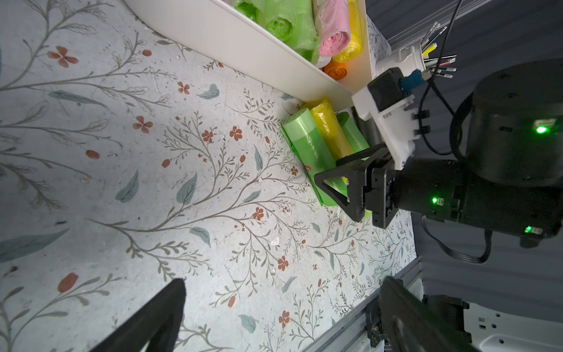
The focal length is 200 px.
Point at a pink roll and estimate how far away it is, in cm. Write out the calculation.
Location: (331, 13)
Edges: (317, 29), (349, 26)
Apparent span = √((349 - 317)² + (29 - 26)²) = 32 px
Actual span ≈ 4.4 cm
Distance = focal length × actual span / apparent span = 200 × 4.4 / 32 = 27.5 cm
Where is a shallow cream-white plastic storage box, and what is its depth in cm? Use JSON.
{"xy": [204, 25], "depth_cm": 17.3}
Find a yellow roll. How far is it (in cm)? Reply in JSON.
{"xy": [354, 48], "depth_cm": 31.3}
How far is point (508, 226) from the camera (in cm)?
15.0
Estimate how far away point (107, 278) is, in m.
0.146
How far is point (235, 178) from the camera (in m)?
0.229
